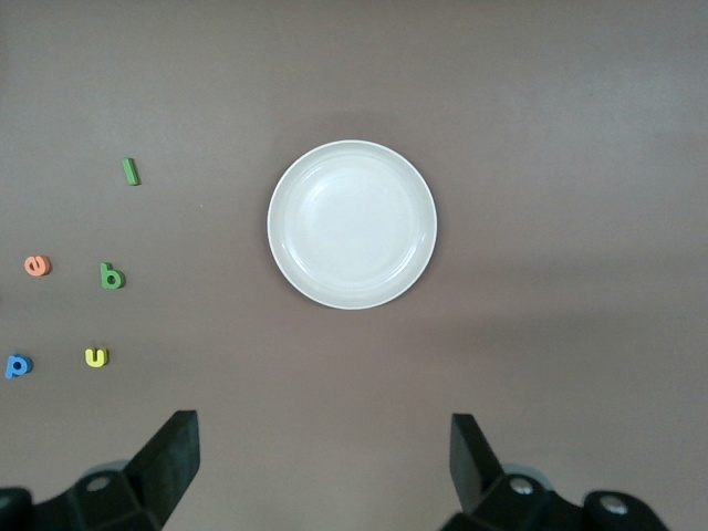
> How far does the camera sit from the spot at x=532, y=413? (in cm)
56.8 centimetres
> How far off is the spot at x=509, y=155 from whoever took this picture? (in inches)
20.0 inches
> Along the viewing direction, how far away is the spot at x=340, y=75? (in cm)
49.2 centimetres
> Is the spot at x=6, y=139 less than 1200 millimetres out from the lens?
yes
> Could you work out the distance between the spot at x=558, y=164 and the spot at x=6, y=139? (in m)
0.660 metres
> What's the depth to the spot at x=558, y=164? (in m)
0.510 metres
